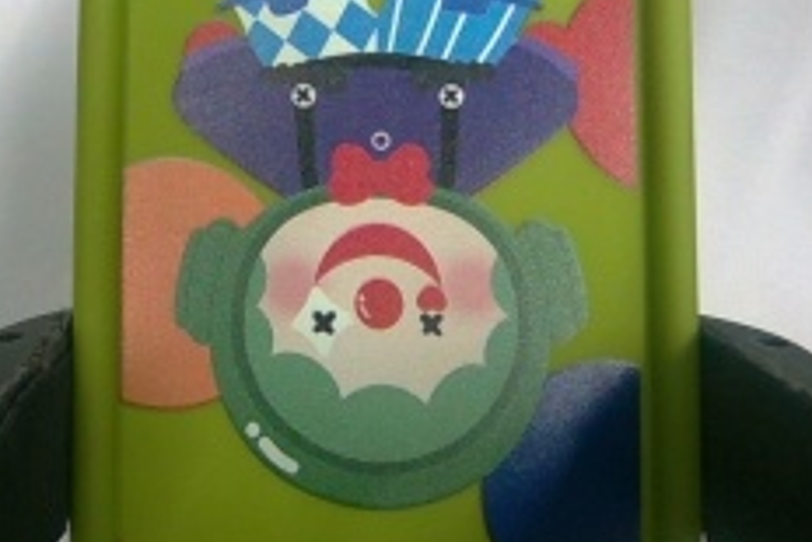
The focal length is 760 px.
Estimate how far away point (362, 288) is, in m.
0.082
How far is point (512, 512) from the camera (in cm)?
8.2
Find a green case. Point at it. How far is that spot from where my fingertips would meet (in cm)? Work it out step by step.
Where the fingertips would meet: pixel (376, 358), depth ≈ 11.4 cm
Green case: pixel (386, 309), depth ≈ 8.2 cm
Ahead = object depth - fingertip depth = 8.2 - 11.4 = -3.2 cm
Right of the fingertips ≈ -0.1 cm
Down from the fingertips ≈ -0.7 cm
Straight-line distance = √(ahead² + right² + down²) = √((-3.2)² + (-0.1)² + (-0.7)²) = 3.3 cm
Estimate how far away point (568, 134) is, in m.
0.083
